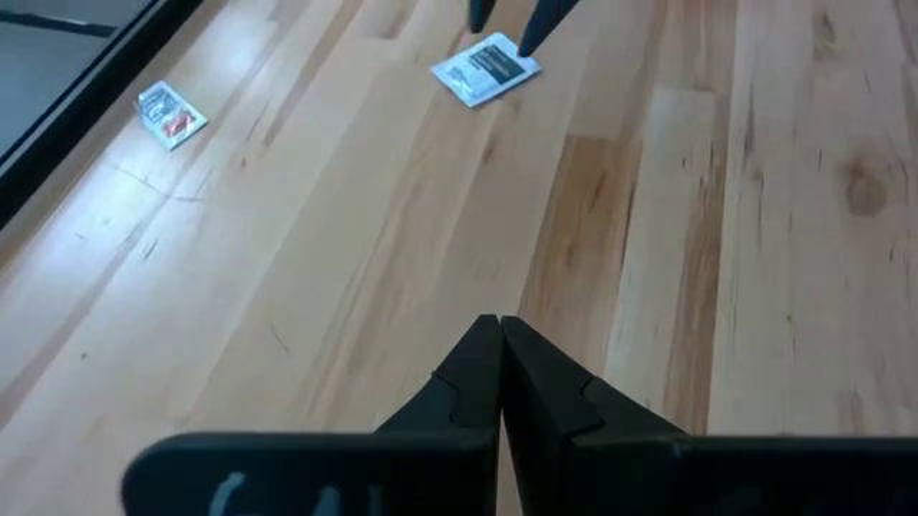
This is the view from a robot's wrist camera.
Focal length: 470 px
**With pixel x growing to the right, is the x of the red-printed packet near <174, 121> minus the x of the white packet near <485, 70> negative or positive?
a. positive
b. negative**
b

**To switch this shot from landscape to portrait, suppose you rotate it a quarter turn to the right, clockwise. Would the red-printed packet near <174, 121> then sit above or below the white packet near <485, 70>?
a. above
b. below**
a

